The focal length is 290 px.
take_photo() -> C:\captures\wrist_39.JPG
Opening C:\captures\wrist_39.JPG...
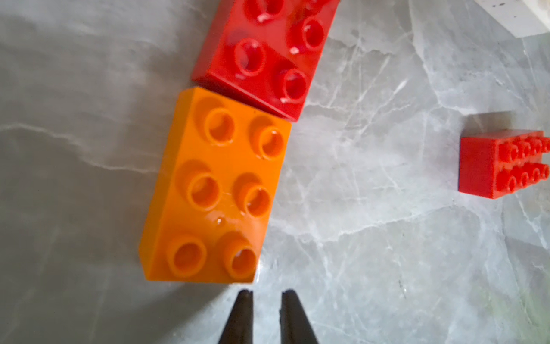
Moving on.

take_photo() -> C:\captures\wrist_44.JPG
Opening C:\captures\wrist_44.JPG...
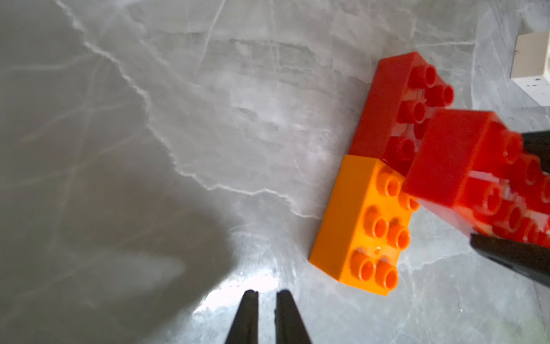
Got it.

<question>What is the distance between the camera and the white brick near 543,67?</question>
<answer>Close to 20.2 centimetres.</answer>
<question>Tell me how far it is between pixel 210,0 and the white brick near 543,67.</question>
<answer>It's about 23.4 centimetres.</answer>
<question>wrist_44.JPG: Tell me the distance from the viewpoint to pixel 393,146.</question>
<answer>Pixel 393,146 sits about 12.3 centimetres away.</answer>
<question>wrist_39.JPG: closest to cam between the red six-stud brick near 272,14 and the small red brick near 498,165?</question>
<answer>It looks like the red six-stud brick is nearer.</answer>
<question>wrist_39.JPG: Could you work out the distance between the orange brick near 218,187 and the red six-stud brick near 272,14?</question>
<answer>Looks like 4.7 centimetres.</answer>
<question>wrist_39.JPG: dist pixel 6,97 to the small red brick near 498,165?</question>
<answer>It comes to 21.7 centimetres.</answer>
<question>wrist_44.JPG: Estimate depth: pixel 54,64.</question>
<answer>Roughly 7.4 centimetres.</answer>
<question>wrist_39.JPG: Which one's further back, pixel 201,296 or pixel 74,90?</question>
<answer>Pixel 201,296.</answer>
